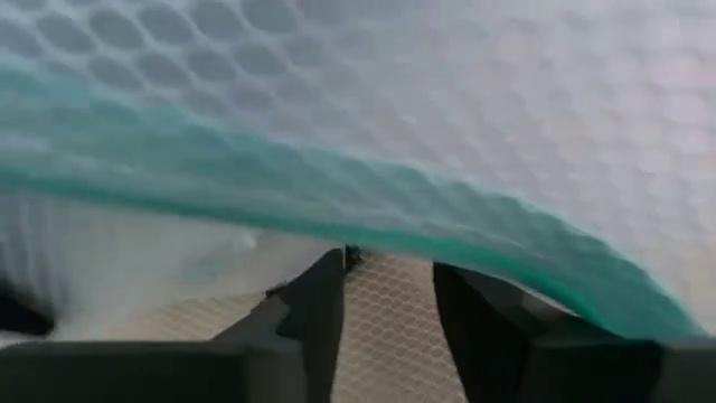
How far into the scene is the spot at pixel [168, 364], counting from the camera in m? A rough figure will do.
0.03
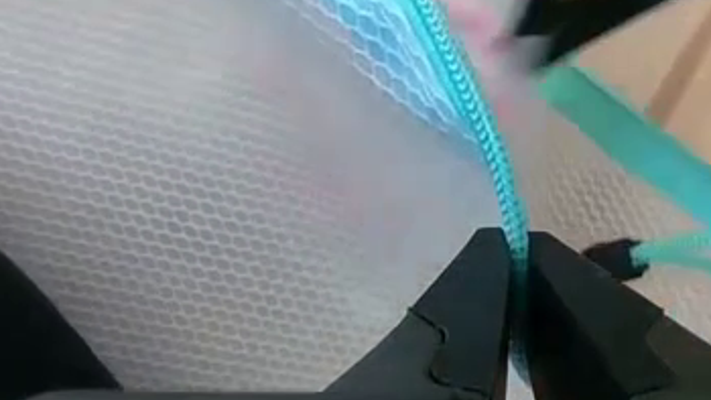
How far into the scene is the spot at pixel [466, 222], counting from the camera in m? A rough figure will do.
0.21
